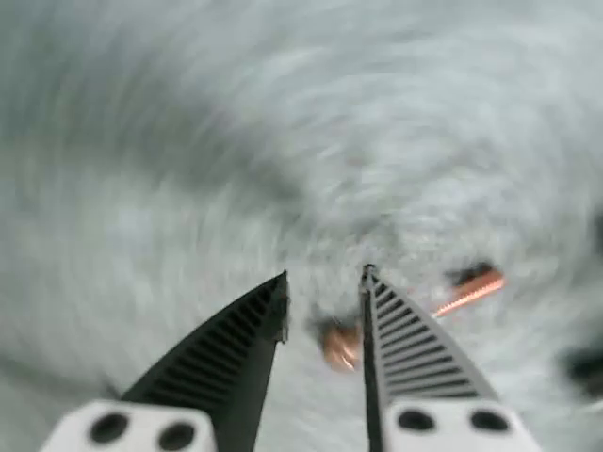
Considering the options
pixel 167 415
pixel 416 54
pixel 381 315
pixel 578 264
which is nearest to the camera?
pixel 167 415

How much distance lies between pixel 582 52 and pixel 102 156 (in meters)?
0.166

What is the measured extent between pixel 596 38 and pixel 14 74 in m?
0.194

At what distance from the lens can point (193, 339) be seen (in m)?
0.099

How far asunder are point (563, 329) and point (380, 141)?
10.5 centimetres

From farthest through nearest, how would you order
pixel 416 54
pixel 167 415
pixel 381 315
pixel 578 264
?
1. pixel 578 264
2. pixel 416 54
3. pixel 381 315
4. pixel 167 415

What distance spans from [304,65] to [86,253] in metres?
0.112

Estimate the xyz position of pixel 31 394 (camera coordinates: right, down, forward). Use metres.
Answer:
(-0.125, 0.078, 0.198)

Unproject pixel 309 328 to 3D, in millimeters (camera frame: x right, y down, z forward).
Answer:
(4, 42, 175)

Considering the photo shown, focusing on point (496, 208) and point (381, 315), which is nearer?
point (381, 315)

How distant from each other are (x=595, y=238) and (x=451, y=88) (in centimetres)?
7.7

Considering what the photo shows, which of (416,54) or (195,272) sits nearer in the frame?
(416,54)

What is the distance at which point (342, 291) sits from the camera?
16.8cm

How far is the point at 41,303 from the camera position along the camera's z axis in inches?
7.10

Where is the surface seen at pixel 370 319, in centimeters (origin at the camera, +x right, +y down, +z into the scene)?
(1.8, 2.3, 10.5)

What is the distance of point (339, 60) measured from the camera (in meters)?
0.140

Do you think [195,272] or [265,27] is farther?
[195,272]

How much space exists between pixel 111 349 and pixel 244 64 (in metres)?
0.132

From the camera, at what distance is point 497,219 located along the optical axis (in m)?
0.154

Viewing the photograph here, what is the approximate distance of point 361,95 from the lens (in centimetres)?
14.3

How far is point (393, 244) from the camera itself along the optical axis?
160 millimetres

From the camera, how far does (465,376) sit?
0.085 m

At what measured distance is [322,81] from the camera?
0.142 m
